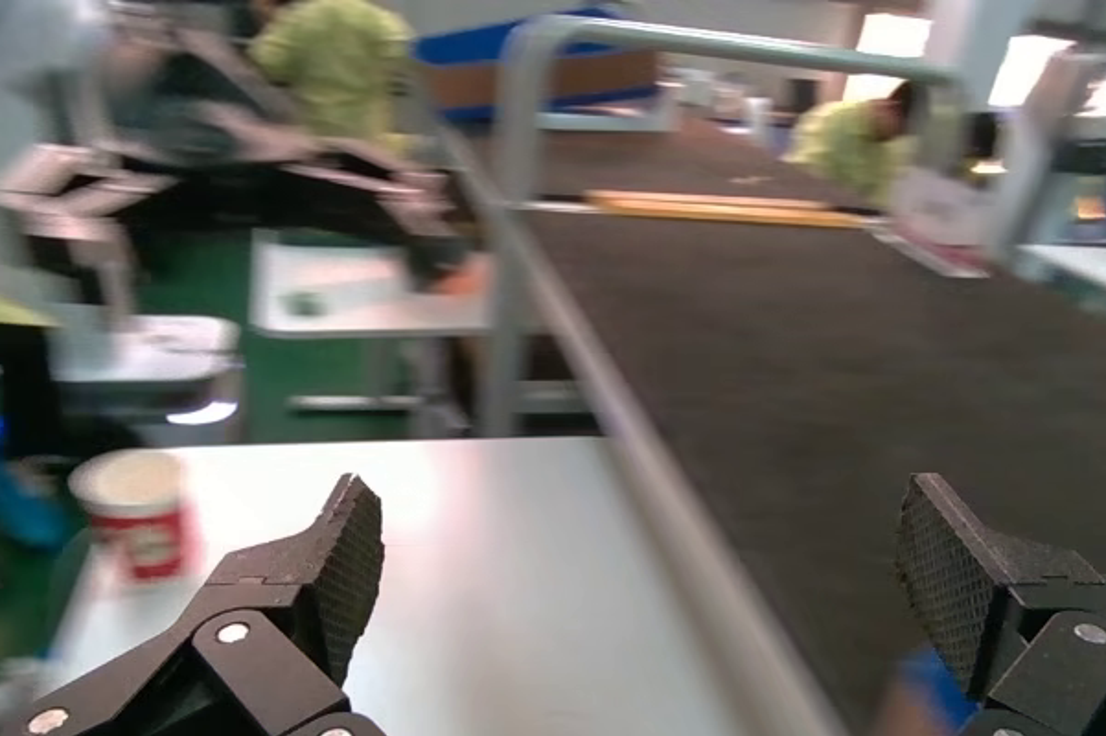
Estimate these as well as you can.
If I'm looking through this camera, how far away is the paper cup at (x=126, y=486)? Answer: 72.5 cm
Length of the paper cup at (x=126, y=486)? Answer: 12.4 cm
